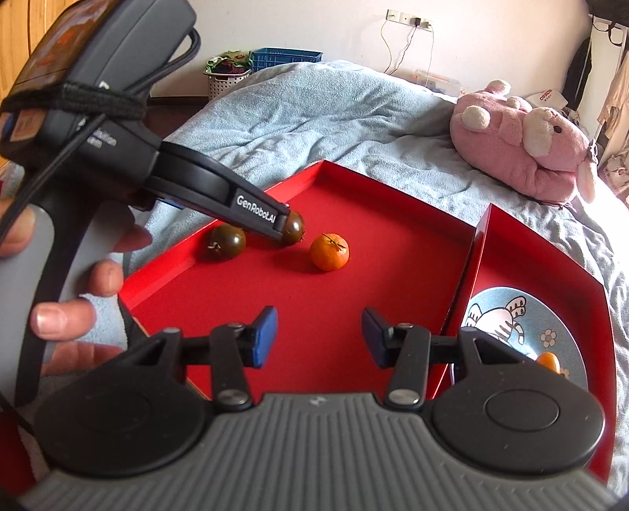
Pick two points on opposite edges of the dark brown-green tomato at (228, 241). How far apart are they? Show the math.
Real span ≈ 4.0 cm
Edges: (206, 241), (245, 241)
Apparent span = 245 − 206 = 39 px
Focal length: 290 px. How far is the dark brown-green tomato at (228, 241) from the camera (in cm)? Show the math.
Distance from the camera = focal length × real span ÷ apparent span = 290 × 4.0 ÷ 39 = 29.7 cm
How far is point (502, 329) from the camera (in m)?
0.273
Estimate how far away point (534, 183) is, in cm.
51.8
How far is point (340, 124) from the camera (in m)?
0.607
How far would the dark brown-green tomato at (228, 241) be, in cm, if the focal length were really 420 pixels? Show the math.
Distance from the camera = focal length × real span ÷ apparent span = 420 × 4.0 ÷ 39 = 43.1 cm
